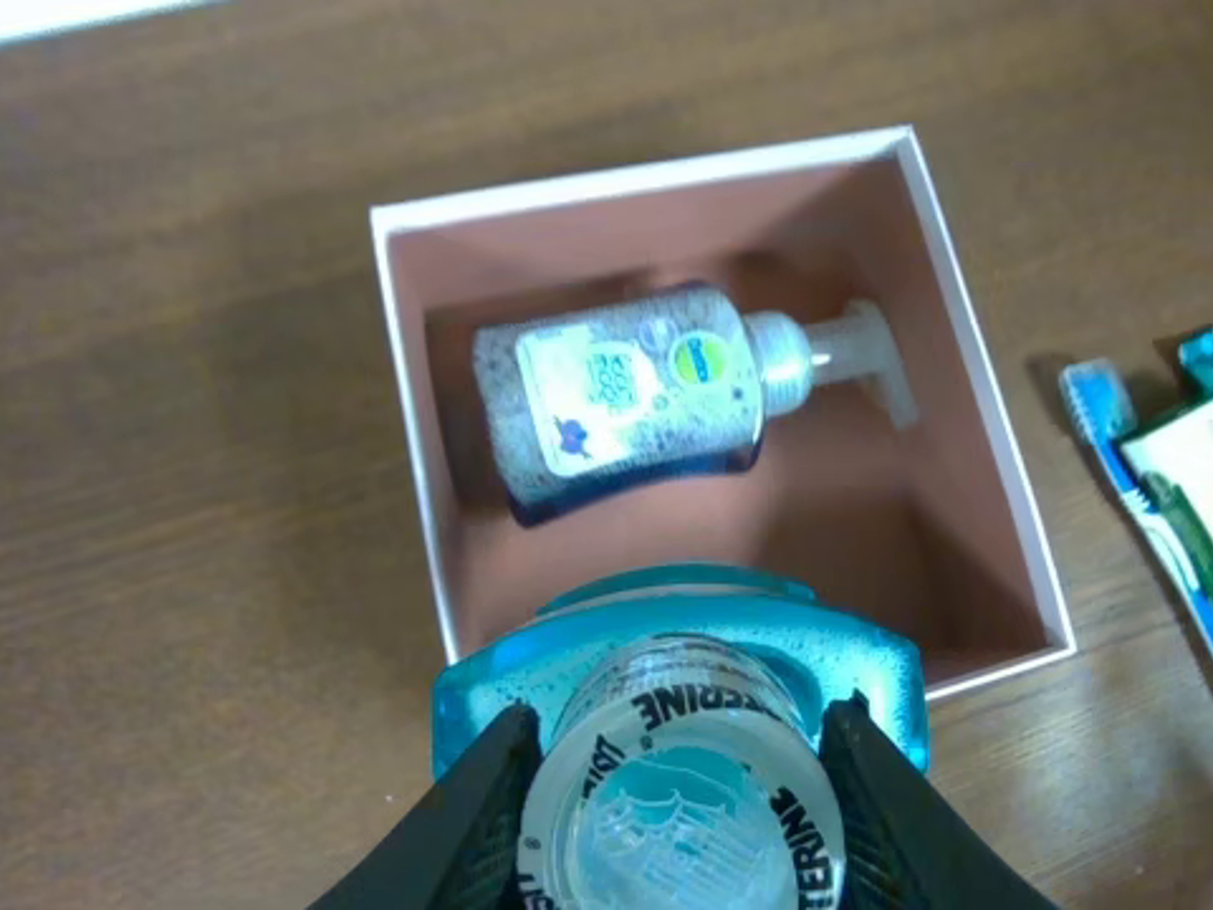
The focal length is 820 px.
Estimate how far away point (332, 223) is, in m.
0.36
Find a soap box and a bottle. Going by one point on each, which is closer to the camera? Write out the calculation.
Soap box: pixel (880, 514), depth ≈ 35.7 cm
Bottle: pixel (633, 390), depth ≈ 30.8 cm
Compare the depths: 30.8 < 35.7
Closer to the camera: bottle
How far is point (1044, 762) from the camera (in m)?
0.35
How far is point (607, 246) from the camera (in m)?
0.32
